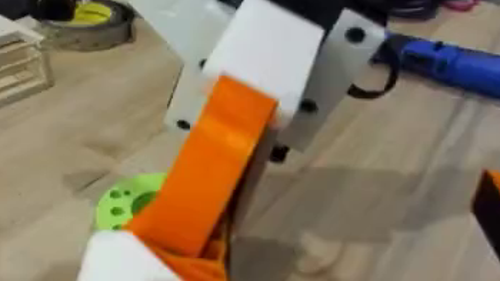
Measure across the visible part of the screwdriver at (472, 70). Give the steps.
True size ≈ 4.3 cm
Endpoints: (468, 89), (477, 52)
Apparent size = sqrt((477 - 468)^2 + (89 - 52)^2) = 38 px
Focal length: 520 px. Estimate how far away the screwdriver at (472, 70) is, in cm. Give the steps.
Depth = focal length * true size / apparent size = 520 * 4.3 / 38 = 58.8 cm
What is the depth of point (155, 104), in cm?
54.1
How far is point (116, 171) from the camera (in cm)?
44.9
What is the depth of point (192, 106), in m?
0.249
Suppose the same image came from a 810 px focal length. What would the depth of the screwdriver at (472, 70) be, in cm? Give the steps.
Depth = focal length * true size / apparent size = 810 * 4.3 / 38 = 91.7 cm
